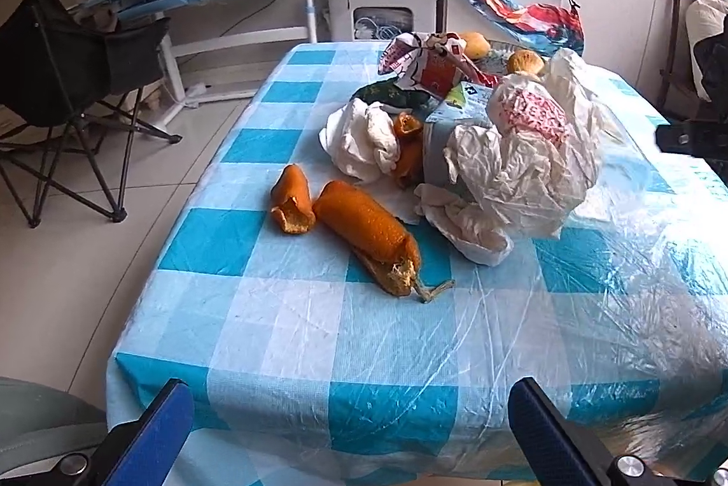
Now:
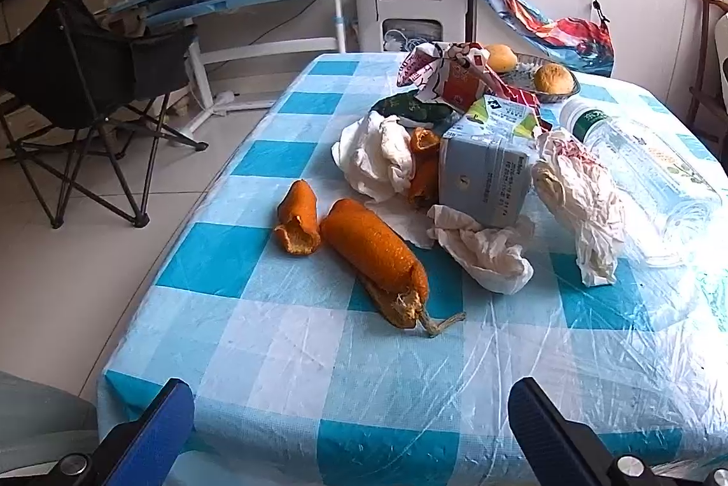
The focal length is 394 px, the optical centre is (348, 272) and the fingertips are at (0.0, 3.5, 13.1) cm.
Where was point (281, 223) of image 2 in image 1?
[276, 204]
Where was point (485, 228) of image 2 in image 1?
[469, 204]
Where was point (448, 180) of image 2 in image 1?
[432, 161]
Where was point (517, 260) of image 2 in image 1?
[500, 237]
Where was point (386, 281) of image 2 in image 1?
[381, 252]
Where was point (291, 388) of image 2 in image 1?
[300, 354]
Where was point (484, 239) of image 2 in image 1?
[468, 215]
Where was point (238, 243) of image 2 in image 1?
[235, 225]
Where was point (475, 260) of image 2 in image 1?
[460, 234]
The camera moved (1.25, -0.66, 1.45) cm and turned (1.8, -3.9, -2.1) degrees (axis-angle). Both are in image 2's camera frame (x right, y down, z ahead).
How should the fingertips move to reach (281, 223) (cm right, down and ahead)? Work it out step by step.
Match in image 1: (276, 204)
Lens distortion: small
Corrected for the turn = (276, 204) rotated by (-1.8, 3.9, 2.1) degrees = (306, 215)
Shift in x = 306 - 281 = 25 px
Pixels from centre = 306 - 348 = -42 px
Depth = (focal length * move right - pixels from centre * move ahead) / shift = (394 * 1.25 - (-42) * 1.45) / 25 = (492.5 - (-60.9)) / 25 = 553.4 / 25 = 22.1 cm
Right of the camera: about -3.9 cm
Down from the camera: about -2.8 cm
From the fingertips = (right, down, depth) - fingertips = (-3.9, -2.8, 22.1) - (0.0, 3.5, 13.1) = (-3.9, -6.3, 9.0) cm
Between the fingers? no
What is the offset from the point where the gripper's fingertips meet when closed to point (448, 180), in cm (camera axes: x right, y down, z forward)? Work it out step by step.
Match in image 1: (432, 161)
Lens distortion: small
Corrected for the turn = (432, 161) rotated by (-1.8, 3.9, 2.1) degrees = (464, 176)
Shift in x = 464 - 448 = 16 px
Pixels from centre = 464 - 348 = 116 px
Depth = (focal length * move right - pixels from centre * move ahead) / shift = (394 * 1.25 - 116 * 1.45) / 16 = (492.5 - 168.2) / 16 = 324.3 / 16 = 20.3 cm
Right of the camera: about 5.3 cm
Down from the camera: about -4.9 cm
From the fingertips = (right, down, depth) - fingertips = (5.3, -4.9, 20.3) - (0.0, 3.5, 13.1) = (5.3, -8.4, 7.2) cm
Between the fingers? no
